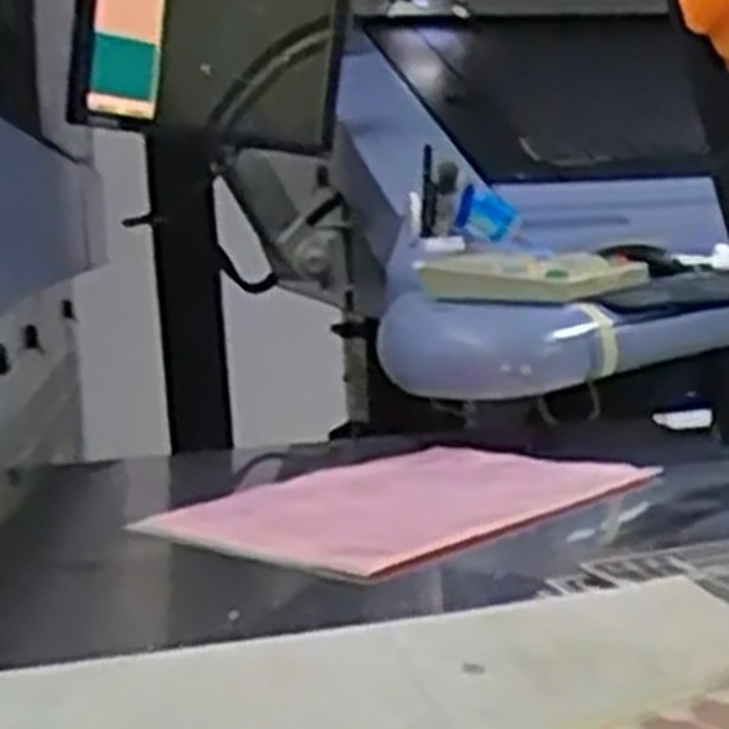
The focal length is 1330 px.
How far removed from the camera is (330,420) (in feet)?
8.255

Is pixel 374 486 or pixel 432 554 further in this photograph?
pixel 374 486

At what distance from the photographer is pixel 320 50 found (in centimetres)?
163.9

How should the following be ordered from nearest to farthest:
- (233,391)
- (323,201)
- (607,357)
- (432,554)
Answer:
(432,554) → (607,357) → (323,201) → (233,391)

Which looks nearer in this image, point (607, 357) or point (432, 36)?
point (607, 357)

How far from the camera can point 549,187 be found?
1.500m

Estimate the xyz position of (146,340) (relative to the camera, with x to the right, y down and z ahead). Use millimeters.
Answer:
(-369, -41, 2311)

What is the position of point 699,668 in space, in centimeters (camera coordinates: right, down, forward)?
(8.8, 8.0, 34.4)

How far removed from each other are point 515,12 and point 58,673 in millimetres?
1792

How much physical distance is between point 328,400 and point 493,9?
0.821 metres

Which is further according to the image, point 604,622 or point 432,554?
point 432,554

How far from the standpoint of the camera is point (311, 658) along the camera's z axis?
1.239 feet

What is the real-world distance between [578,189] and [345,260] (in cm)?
42.5

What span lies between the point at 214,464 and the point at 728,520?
1.795ft

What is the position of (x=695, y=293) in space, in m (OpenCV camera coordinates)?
(0.307, -0.066, 1.216)

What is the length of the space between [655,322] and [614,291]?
0.150 ft

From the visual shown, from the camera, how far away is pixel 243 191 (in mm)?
1640

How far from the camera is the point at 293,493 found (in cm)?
90.6

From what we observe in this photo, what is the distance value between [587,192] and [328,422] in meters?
1.112

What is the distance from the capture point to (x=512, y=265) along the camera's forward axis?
1214mm

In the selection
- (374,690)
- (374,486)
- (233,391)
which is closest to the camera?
(374,690)

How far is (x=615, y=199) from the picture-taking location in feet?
4.869

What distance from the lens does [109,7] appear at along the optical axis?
4.532 ft
